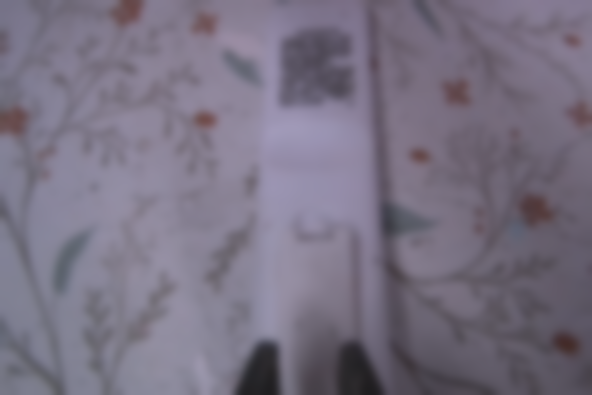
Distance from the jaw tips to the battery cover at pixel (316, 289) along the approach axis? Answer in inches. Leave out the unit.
1.1
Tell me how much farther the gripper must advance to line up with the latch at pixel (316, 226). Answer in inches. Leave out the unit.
1.8
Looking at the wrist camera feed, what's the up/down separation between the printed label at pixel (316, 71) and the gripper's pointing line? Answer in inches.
1.8 up
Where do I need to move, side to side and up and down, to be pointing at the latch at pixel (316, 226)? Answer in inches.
0.2 to the right and 0.2 up
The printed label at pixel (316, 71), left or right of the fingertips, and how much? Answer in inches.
0.2 to the right
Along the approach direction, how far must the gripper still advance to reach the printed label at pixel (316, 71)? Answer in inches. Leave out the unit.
3.7
